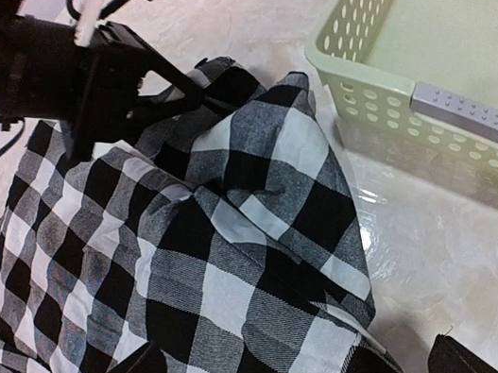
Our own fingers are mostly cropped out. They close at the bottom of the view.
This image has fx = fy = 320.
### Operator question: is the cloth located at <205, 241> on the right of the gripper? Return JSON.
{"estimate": false}

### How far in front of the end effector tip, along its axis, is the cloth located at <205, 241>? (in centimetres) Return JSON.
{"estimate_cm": 10.8}

